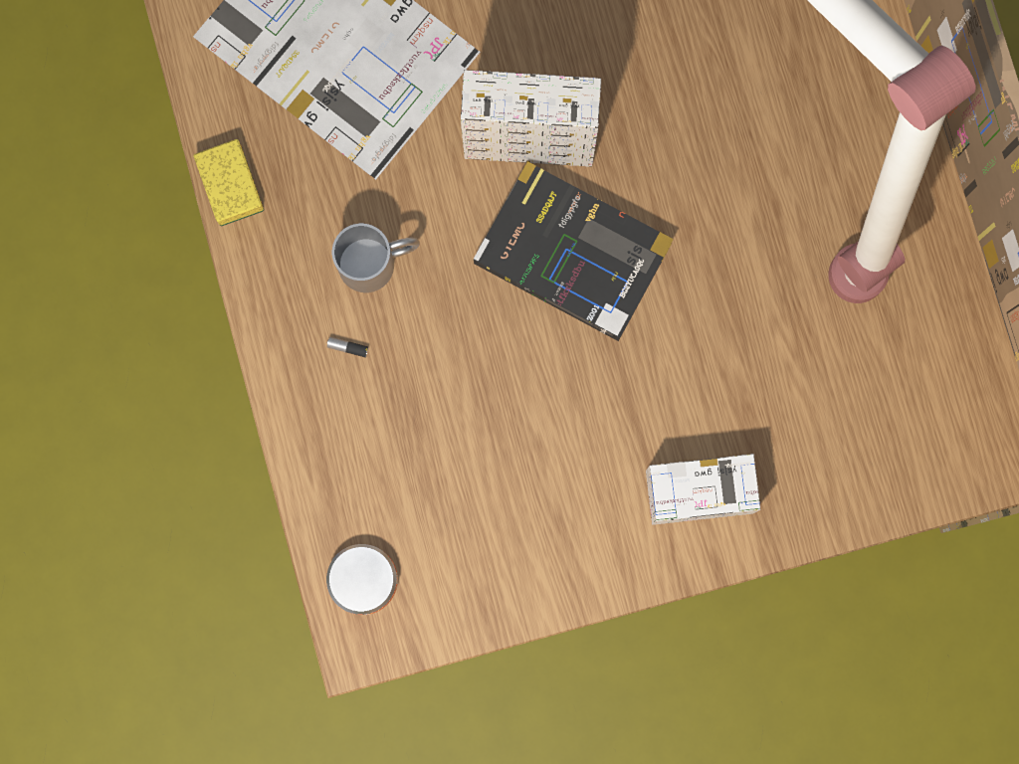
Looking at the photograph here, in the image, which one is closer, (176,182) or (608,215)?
(608,215)

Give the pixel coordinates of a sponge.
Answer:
(228, 182)

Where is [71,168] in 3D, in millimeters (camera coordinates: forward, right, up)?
(3361, -705, 343)

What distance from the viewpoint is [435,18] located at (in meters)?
2.65

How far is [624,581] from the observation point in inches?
100.63

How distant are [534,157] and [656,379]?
1.028 ft

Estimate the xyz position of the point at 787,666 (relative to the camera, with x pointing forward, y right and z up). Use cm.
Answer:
(326.0, 43.4, -44.3)

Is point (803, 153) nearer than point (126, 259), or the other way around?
point (803, 153)

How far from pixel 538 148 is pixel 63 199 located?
1107mm

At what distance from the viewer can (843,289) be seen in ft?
8.42

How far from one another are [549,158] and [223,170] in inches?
15.92

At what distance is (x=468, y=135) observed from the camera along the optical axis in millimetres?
2501

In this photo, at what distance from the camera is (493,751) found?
324.4 cm

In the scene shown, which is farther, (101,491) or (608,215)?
(101,491)

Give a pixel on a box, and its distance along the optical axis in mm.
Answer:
(703, 489), 2490 mm

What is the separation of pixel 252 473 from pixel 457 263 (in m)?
0.83

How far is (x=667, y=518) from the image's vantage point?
248.5 cm

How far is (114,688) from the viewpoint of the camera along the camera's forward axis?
10.689 feet

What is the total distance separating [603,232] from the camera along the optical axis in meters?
2.58
